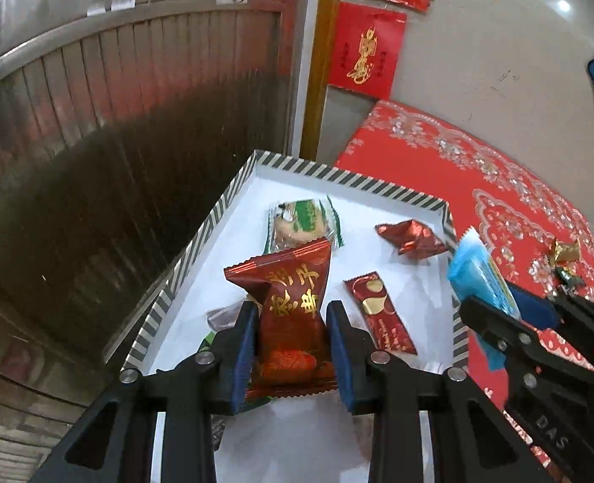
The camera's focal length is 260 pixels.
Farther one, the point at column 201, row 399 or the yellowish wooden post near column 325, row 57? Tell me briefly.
the yellowish wooden post near column 325, row 57
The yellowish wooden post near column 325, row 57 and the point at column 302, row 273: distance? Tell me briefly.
Approximately 66.6 cm.
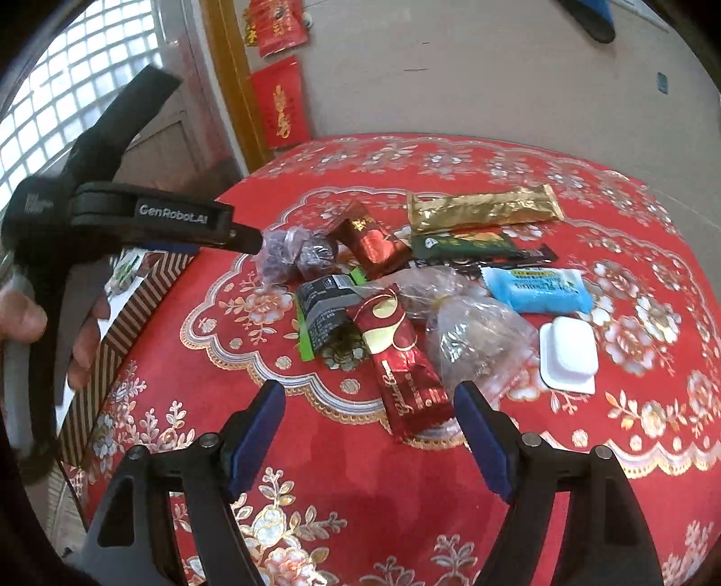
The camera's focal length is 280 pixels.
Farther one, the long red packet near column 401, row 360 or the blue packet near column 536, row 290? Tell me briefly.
the blue packet
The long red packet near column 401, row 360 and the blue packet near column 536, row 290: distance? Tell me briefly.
Approximately 11.0 cm.
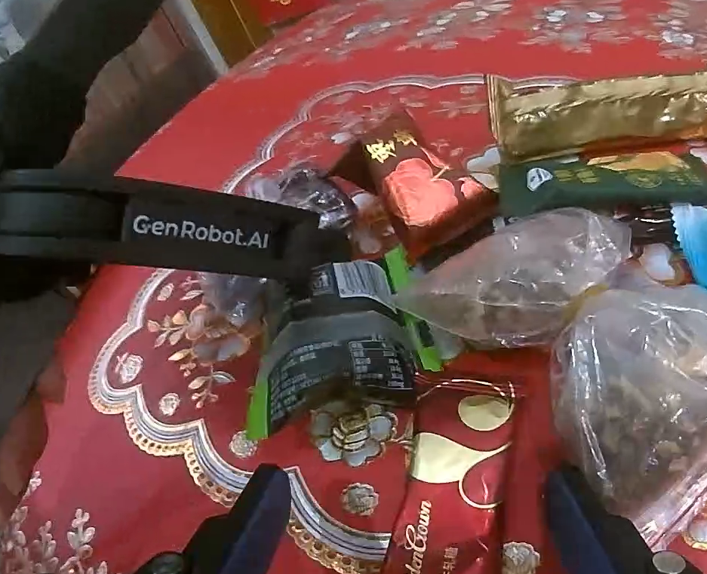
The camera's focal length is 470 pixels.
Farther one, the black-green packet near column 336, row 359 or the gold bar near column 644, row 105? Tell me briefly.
the gold bar
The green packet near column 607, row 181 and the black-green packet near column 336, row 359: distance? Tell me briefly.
Approximately 11.6 cm.
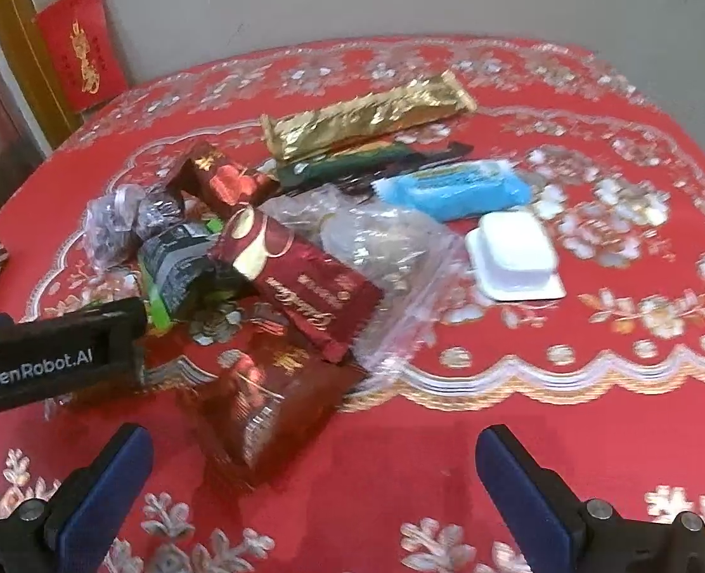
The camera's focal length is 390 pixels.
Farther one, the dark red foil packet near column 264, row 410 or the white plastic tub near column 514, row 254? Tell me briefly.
the white plastic tub
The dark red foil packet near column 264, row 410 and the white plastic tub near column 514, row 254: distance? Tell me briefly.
Approximately 13.2 cm.
